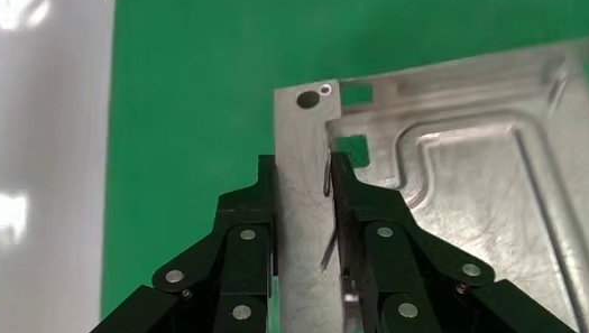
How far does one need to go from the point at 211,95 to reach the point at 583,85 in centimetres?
16.1

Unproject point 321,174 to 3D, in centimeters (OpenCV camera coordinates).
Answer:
(0.8, 0.2, 15.8)

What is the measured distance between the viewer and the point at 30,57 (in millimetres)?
509

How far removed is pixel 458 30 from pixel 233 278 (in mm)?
154

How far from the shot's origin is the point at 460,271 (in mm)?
108

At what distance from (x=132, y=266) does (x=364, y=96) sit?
0.437ft

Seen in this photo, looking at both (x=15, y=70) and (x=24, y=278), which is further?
(x=15, y=70)

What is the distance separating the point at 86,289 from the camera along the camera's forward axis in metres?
0.393

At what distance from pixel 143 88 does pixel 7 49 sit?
0.368 meters

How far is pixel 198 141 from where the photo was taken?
0.788ft

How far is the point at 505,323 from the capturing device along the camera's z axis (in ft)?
0.309

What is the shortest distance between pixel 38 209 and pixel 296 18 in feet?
1.084

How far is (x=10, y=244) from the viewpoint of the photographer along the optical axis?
17.37 inches

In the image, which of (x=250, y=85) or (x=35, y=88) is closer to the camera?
(x=250, y=85)

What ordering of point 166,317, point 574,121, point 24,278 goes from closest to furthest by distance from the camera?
point 166,317, point 574,121, point 24,278

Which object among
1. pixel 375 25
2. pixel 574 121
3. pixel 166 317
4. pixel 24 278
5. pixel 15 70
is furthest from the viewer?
pixel 15 70

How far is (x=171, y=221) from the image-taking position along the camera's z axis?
0.230 m

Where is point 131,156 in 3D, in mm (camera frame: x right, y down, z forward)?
(-86, -5, 252)

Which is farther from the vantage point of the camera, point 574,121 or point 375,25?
point 375,25

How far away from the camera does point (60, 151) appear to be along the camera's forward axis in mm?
452

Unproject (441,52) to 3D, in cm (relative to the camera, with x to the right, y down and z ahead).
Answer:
(6.2, -4.8, 20.8)

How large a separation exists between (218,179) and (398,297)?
0.471 ft

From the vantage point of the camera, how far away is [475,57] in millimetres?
194
